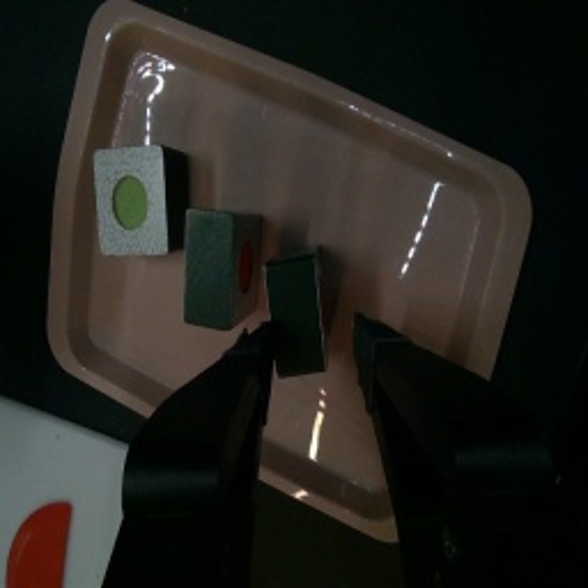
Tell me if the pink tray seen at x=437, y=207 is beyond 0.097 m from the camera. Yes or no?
yes
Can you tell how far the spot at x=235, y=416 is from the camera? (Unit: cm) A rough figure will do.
around 9 cm
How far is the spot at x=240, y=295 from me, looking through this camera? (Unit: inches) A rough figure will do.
around 6 in
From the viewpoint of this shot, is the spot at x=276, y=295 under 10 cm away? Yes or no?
no
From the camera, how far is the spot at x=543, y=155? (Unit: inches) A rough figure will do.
around 6 in
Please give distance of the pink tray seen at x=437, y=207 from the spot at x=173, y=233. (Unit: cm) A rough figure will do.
around 12 cm
